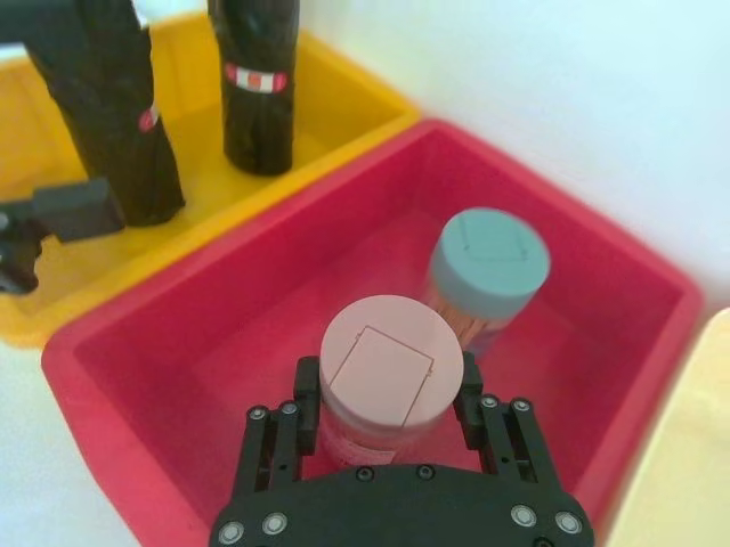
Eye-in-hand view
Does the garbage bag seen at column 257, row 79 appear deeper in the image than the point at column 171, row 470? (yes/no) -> Yes
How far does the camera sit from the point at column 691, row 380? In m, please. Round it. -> Looks like 0.25 meters.
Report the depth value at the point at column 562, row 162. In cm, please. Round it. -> About 25 centimeters.
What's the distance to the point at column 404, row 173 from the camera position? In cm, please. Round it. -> Around 27 centimeters.
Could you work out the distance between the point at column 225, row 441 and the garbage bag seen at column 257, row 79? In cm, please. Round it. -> About 19 centimeters apart.
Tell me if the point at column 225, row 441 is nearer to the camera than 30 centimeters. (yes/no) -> Yes
